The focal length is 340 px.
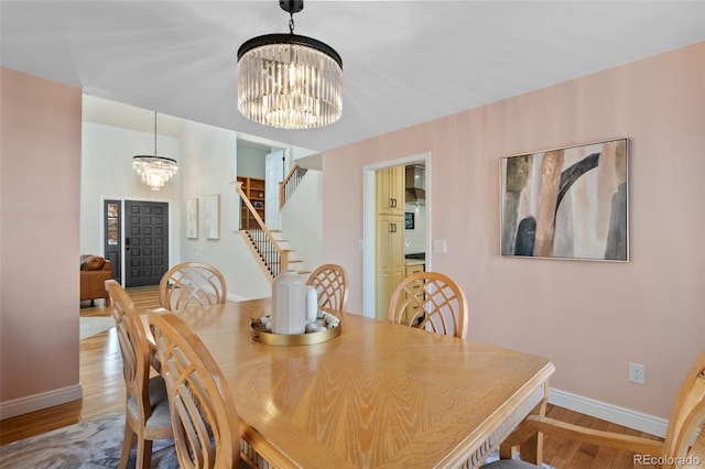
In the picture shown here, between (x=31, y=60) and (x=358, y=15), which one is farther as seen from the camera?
(x=31, y=60)

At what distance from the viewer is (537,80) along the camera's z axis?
238 cm

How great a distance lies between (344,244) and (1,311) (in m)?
2.93

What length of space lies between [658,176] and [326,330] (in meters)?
2.16

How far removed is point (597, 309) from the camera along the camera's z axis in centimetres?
227

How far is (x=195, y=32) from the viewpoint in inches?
72.4

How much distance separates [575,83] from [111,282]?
9.74 ft

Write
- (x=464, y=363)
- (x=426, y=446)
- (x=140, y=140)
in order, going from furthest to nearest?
1. (x=140, y=140)
2. (x=464, y=363)
3. (x=426, y=446)

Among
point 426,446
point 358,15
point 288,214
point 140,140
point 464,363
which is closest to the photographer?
point 426,446

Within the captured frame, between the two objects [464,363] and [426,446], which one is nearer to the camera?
[426,446]

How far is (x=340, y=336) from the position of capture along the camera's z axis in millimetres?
1541

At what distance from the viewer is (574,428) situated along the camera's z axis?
97 centimetres

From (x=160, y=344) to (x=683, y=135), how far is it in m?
2.78

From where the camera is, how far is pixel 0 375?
2184 mm

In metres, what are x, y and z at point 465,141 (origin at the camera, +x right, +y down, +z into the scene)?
(0.98, -0.81, 2.96)

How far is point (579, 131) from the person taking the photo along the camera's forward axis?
232 cm

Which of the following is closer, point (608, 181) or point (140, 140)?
point (608, 181)

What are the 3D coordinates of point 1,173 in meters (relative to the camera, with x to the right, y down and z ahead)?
(-2.26, -0.39, 2.20)

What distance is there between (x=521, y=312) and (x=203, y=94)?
9.71 ft

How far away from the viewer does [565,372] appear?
7.84 feet

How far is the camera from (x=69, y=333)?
96.7 inches

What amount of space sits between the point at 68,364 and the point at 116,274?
6.07 meters

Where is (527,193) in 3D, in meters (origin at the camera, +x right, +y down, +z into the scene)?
(1.30, -0.31, 2.54)
